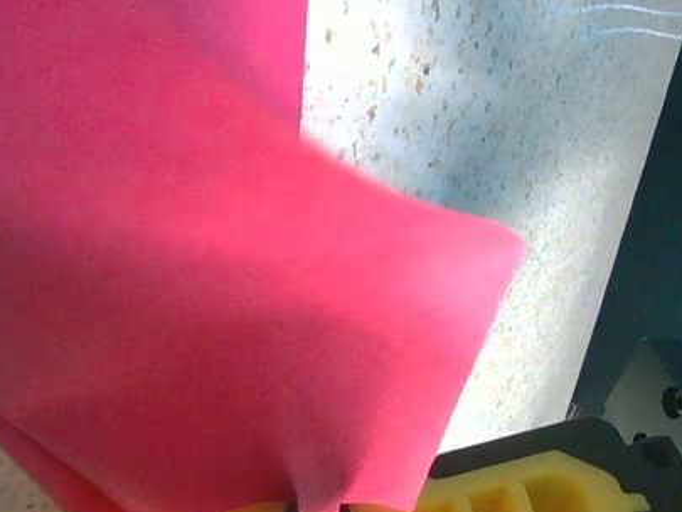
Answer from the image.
Q: If I'm looking through this camera, how far away is the paper at pixel column 108, row 228?
A: About 6.5 centimeters
Q: i need the depth for point column 19, row 430
A: About 6.4 centimeters
Q: Please tell me the depth of point column 431, row 165 as seen from the camera.
A: About 14.3 centimeters
Q: How much distance lies between point column 130, row 2 and the paper at pixel column 108, row 228, point to point?
A: About 2.2 centimeters
Q: Which is farther out, point column 489, row 194 or point column 100, row 494?
A: Point column 489, row 194
